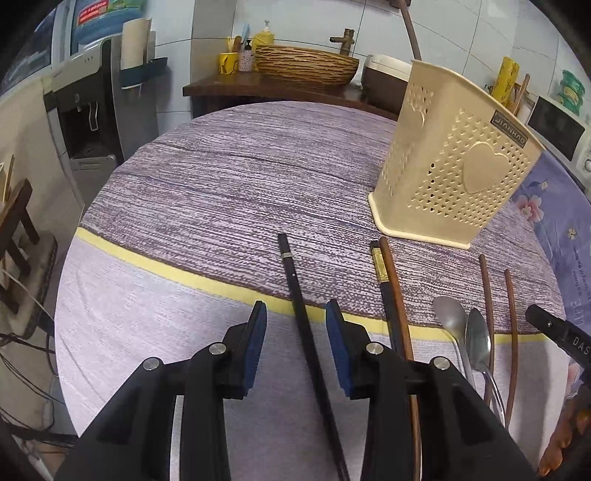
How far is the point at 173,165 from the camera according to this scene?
0.750ft

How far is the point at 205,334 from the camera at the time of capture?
0.407 feet

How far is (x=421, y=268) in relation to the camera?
18.1 centimetres

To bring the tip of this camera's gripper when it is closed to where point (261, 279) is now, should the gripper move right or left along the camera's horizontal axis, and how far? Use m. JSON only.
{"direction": "left", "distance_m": 0.024}

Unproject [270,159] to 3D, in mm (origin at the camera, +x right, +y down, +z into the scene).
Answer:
(-31, -105, 253)

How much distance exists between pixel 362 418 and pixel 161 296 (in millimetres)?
151

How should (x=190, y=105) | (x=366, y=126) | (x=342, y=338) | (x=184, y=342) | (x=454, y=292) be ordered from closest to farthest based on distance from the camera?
1. (x=342, y=338)
2. (x=184, y=342)
3. (x=454, y=292)
4. (x=366, y=126)
5. (x=190, y=105)

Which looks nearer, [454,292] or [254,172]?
[454,292]

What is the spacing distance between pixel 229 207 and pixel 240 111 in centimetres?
28.0

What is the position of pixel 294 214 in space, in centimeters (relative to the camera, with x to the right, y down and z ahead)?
(-0.1, -3.1, 20.0)

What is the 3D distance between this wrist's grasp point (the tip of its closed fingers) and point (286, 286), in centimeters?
2.6

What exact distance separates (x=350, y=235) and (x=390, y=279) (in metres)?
0.053

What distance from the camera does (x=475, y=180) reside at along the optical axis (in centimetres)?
14.0

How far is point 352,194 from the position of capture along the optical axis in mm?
233

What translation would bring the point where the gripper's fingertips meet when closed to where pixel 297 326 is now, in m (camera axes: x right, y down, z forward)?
(0.001, 0.014, 0.007)

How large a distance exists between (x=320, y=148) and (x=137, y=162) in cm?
25.1

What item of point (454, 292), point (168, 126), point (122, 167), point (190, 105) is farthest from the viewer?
point (168, 126)

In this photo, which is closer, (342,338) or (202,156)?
(342,338)

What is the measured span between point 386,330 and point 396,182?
0.391 feet

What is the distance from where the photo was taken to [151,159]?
23.3cm

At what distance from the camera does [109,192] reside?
0.609ft

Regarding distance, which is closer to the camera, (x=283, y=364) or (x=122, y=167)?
(x=283, y=364)

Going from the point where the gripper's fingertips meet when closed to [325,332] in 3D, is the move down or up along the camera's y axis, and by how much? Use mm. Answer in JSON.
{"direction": "down", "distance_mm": 19}

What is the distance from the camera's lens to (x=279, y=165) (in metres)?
0.249

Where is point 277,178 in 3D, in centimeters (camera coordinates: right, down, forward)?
(-2.0, -7.3, 23.1)

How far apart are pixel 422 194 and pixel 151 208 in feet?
0.794

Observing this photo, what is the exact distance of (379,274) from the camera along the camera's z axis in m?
0.166
